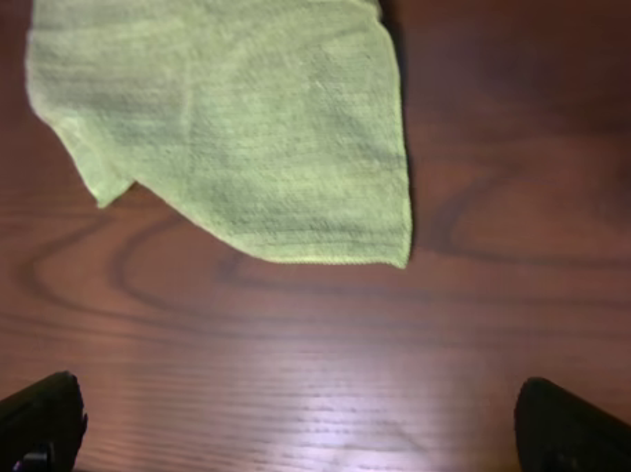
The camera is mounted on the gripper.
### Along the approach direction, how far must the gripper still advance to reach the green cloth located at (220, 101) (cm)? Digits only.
25.3

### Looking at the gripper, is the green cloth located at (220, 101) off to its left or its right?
left

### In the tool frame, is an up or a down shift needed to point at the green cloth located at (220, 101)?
up

